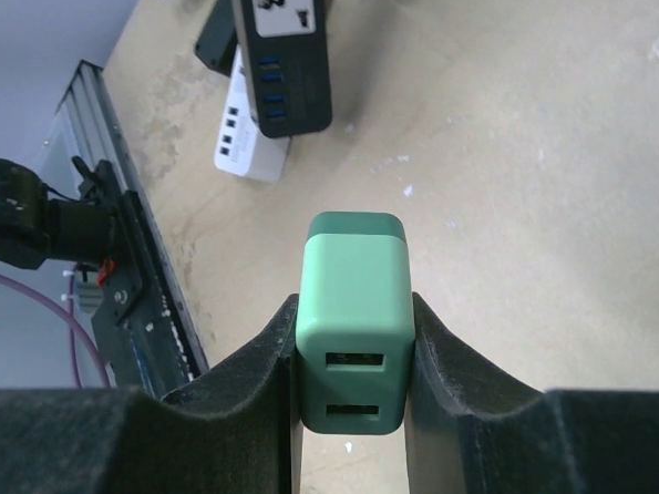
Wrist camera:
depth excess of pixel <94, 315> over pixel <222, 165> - 17.3 cm.
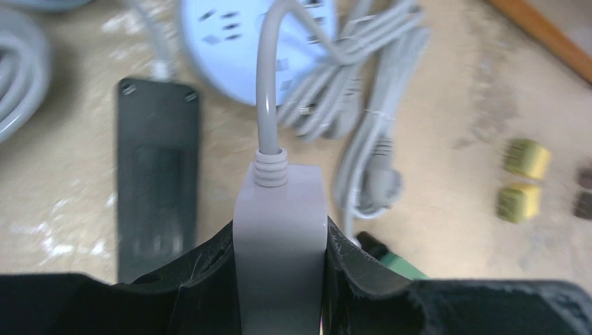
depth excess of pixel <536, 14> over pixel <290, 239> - 21.6 cm.
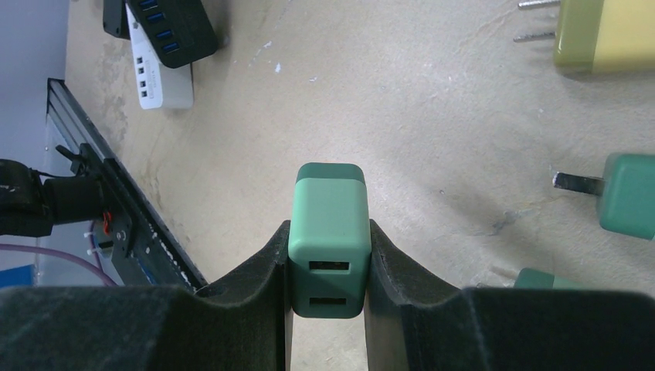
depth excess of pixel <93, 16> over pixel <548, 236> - 30.5 cm.
